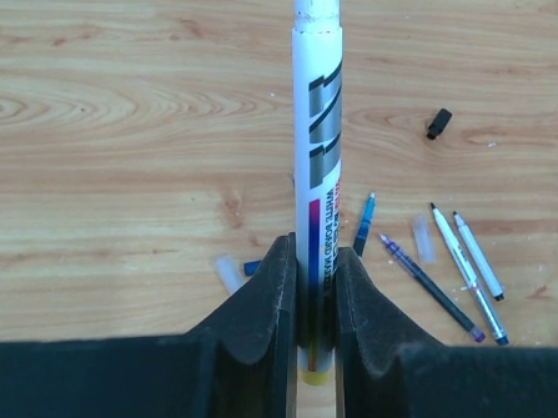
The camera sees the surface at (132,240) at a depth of 38.5 centimetres.
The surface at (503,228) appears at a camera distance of 43.9 centimetres.
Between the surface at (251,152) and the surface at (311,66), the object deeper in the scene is the surface at (251,152).
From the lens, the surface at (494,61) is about 50.3 centimetres away.
